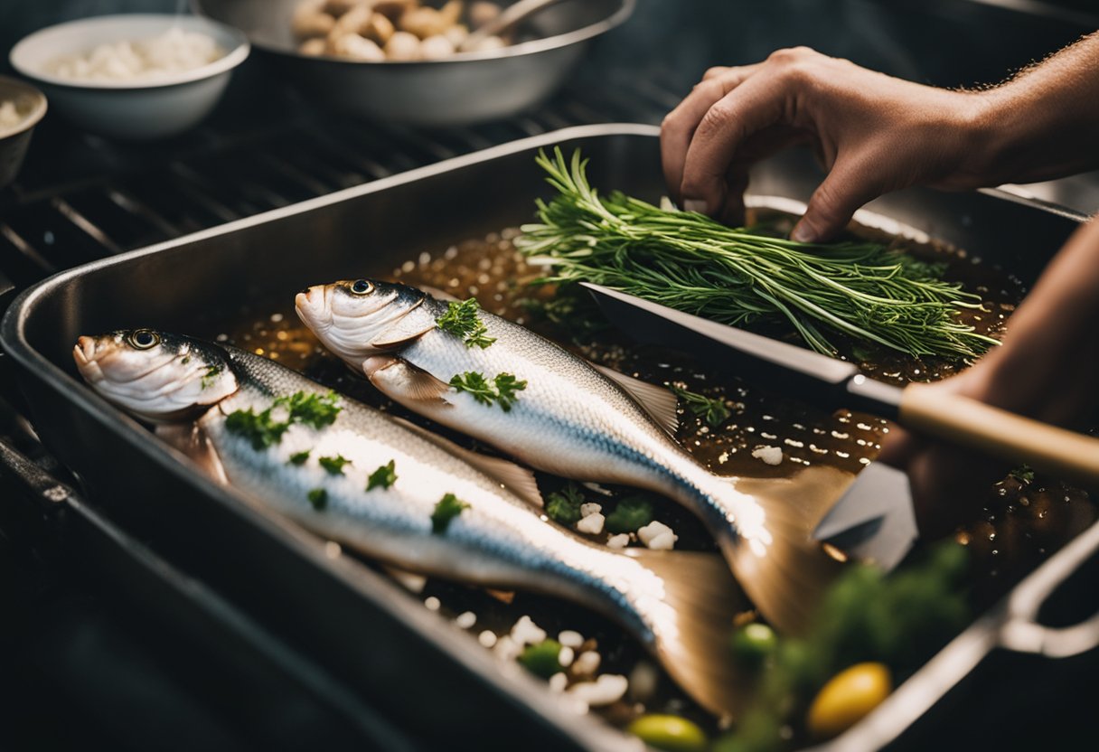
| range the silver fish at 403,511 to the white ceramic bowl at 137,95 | 32.6 cm. |
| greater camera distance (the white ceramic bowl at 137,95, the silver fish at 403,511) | The white ceramic bowl. |
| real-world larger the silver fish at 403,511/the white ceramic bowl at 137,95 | The silver fish. |
